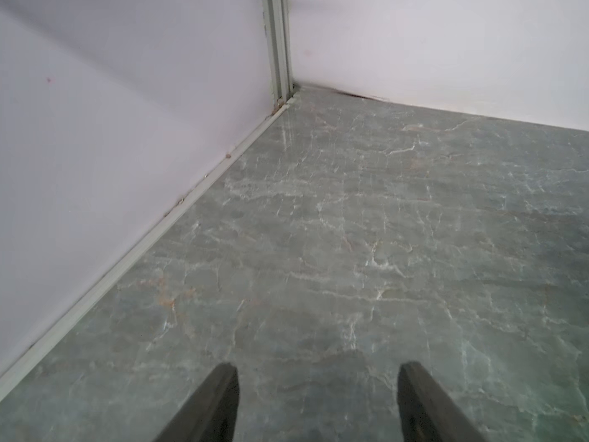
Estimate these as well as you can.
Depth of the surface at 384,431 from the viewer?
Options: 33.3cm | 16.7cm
16.7cm

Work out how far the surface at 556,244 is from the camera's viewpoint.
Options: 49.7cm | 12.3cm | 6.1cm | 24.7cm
24.7cm

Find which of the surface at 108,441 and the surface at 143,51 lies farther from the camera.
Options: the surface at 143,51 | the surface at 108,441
the surface at 143,51

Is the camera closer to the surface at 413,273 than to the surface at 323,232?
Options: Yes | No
Yes

